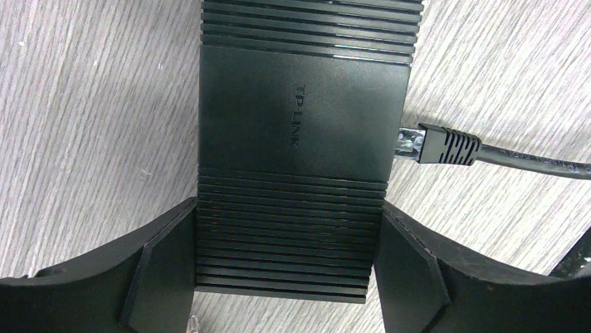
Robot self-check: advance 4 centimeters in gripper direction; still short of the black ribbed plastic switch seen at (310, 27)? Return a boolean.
False
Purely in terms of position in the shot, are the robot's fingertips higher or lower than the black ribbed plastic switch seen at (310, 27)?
Lower
